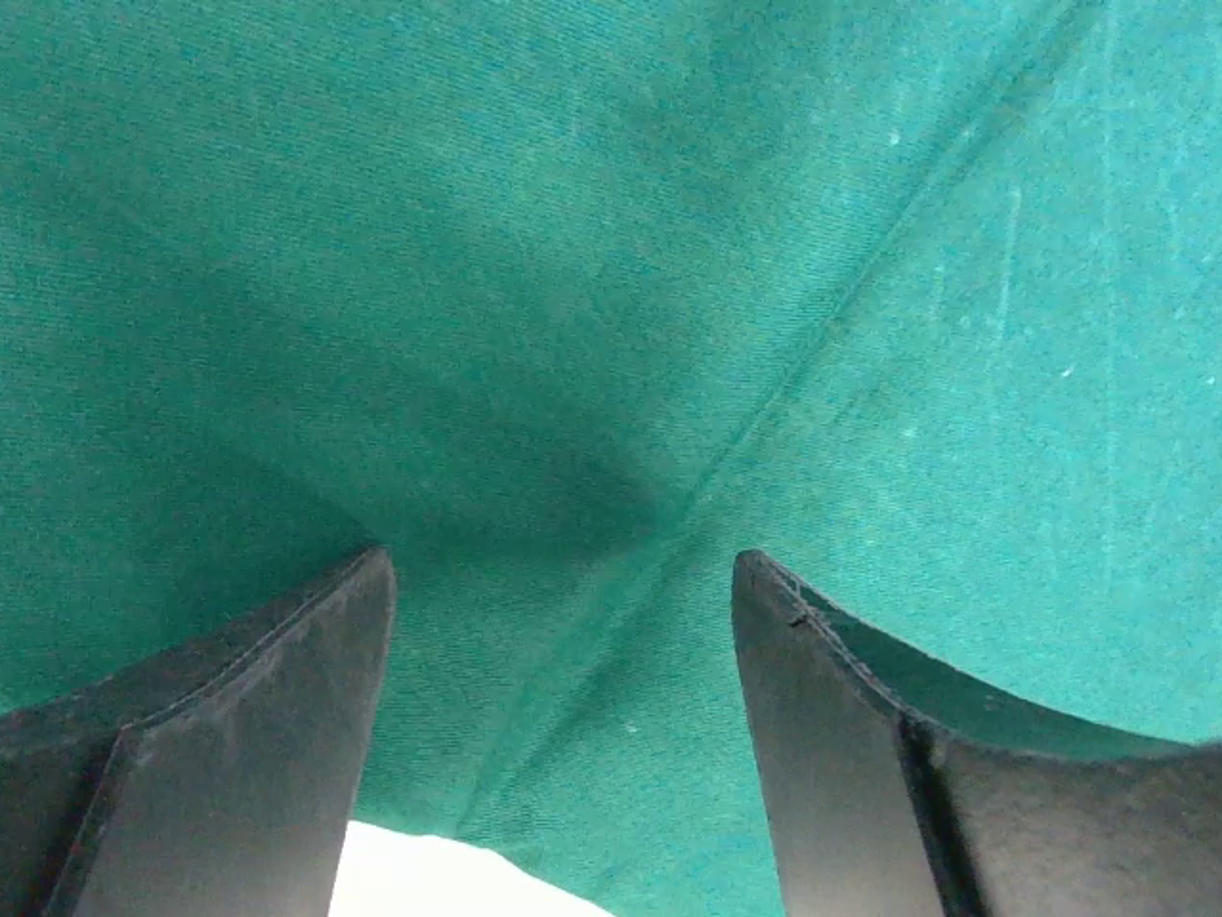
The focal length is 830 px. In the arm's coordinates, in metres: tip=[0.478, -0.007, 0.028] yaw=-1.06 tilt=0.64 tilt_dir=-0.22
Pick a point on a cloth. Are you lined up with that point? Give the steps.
Cloth: at (581, 295)
Spot straight below the gripper: (530, 532)
Gap right in the picture ≈ 0.009 m
Gap up in the picture ≈ 0.045 m
Picture right, in the arm's axes = (cos(yaw), sin(yaw)) = (cos(-1.06), sin(-1.06)) = (0.489, -0.872)
Picture up, in the arm's axes = (-sin(yaw), cos(yaw)) = (0.872, 0.489)
Move = gap right * picture right + gap up * picture up = 0.009 * (0.489, -0.872) + 0.045 * (0.872, 0.489) = (0.044, 0.014) m
Goal = tip + move = (0.478, -0.007) + (0.044, 0.014) = (0.522, 0.007) m
Length of the move = sqrt(0.044^2 + 0.014^2) = 0.046 m
Lined up (within 0.02 m)? 0.046 >= 0.02, so no
